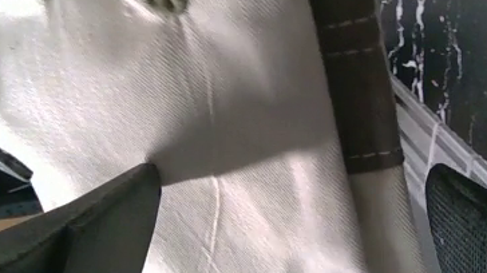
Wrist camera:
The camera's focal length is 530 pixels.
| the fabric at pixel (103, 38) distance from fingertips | 6.2 centimetres |
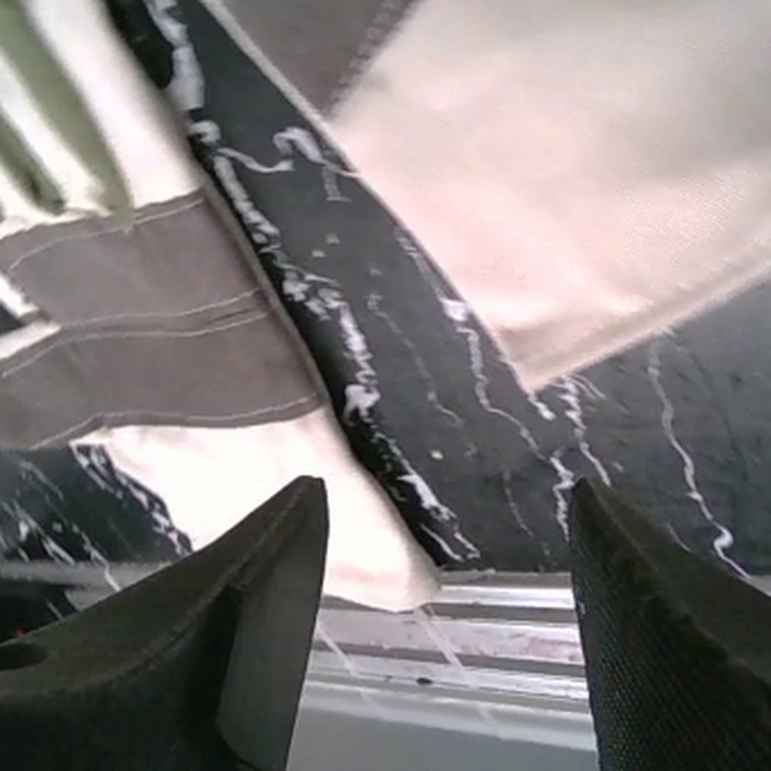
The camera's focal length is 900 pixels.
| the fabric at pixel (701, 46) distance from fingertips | 9.5 centimetres |
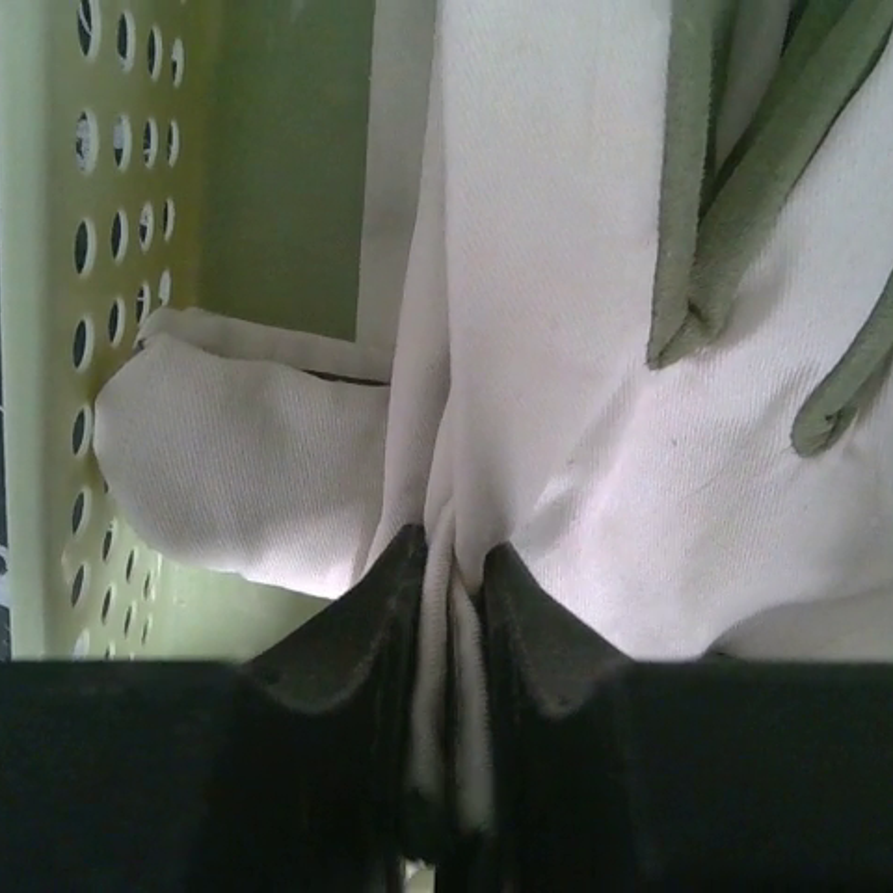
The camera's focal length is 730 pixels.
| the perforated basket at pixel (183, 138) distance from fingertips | 9.8 centimetres |
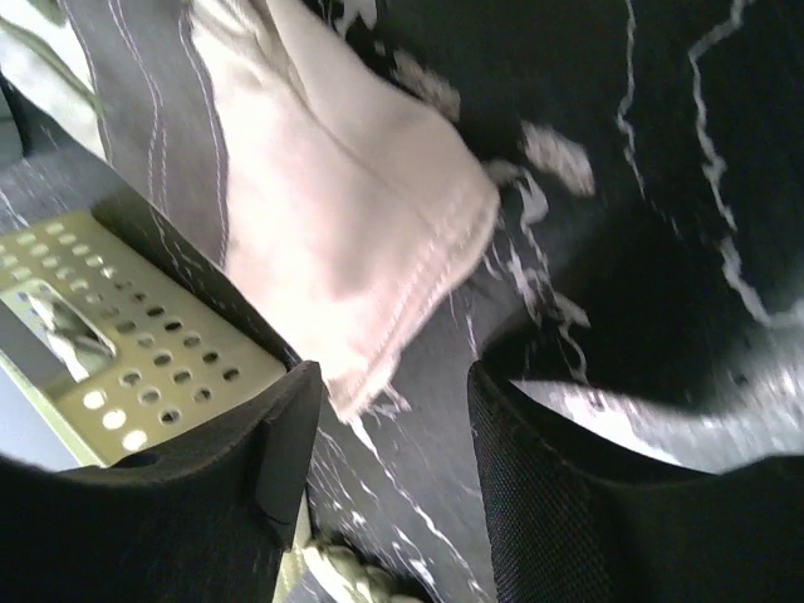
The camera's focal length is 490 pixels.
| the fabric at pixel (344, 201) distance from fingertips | 5.2 centimetres |
